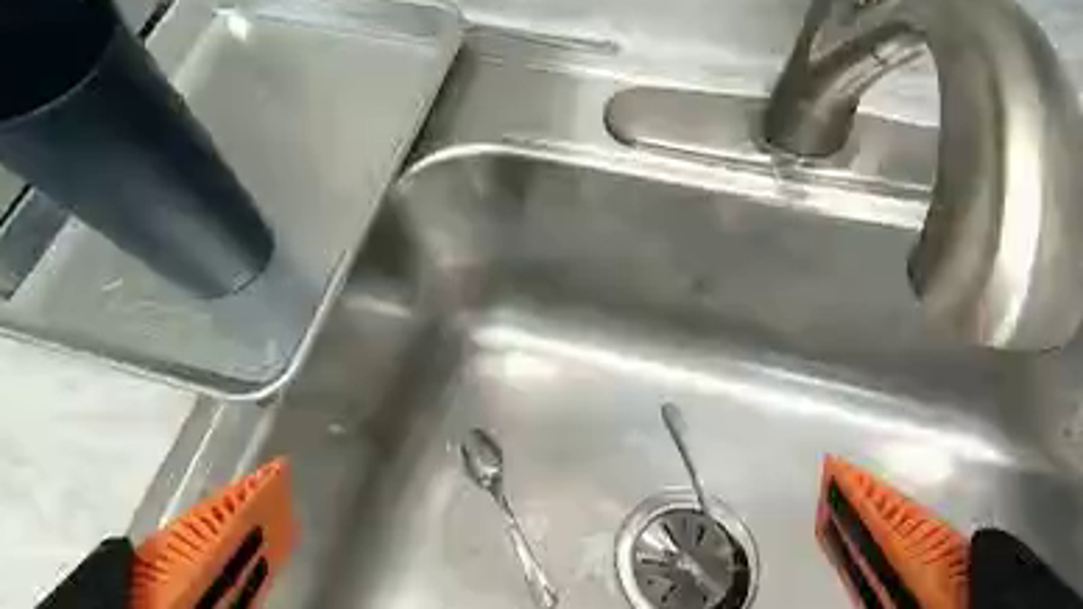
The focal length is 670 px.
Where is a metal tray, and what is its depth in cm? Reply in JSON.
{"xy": [333, 76], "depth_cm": 50.2}
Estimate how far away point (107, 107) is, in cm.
28.6
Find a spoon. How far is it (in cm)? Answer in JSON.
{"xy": [512, 515], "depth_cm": 56.3}
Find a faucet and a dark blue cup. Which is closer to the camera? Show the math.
Faucet: at (1000, 185), depth: about 19.3 cm
Dark blue cup: at (121, 160), depth: about 30.8 cm
Comparison: 19.3 < 30.8
Closer to the camera: faucet
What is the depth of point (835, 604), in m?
0.52
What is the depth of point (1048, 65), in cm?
19.9
